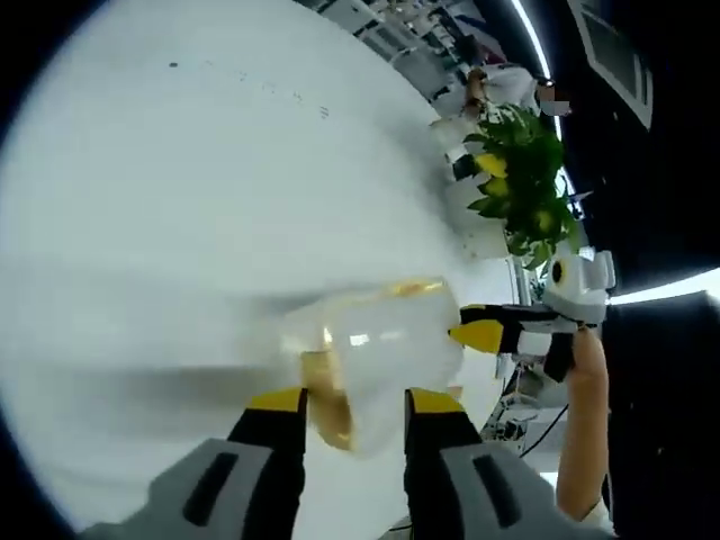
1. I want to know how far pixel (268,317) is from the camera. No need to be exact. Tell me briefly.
The camera is 7 in from pixel (268,317).
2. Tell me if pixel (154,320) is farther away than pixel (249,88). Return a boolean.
False
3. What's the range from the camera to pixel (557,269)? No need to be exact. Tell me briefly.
Roughly 7 in from the viewpoint.
